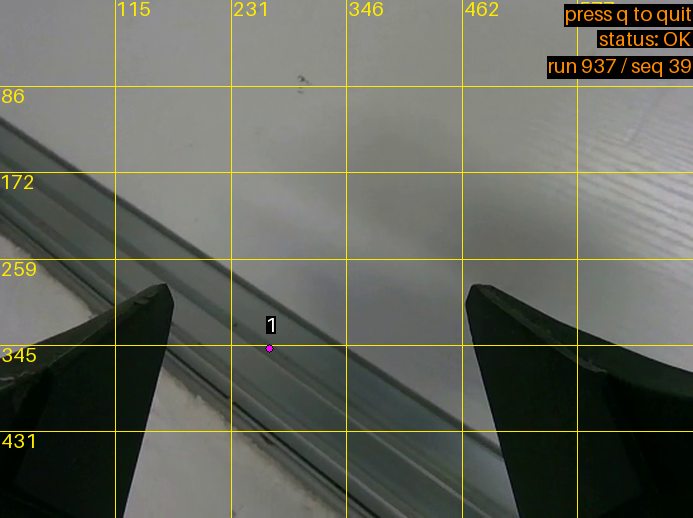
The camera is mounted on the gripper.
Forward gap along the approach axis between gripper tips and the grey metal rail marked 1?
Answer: 51 millimetres
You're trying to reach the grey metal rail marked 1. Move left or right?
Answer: left
